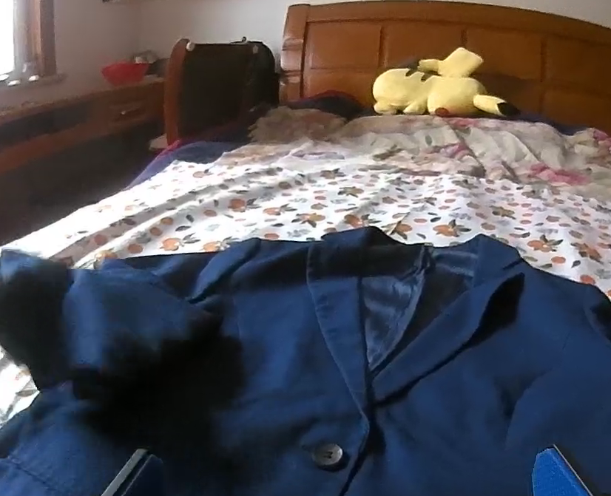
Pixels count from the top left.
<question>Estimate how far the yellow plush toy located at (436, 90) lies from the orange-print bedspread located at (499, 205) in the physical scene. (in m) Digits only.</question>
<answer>0.89</answer>
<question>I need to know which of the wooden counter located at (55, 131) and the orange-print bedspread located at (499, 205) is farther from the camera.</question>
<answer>wooden counter</answer>
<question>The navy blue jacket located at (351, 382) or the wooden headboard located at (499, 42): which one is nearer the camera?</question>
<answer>navy blue jacket</answer>
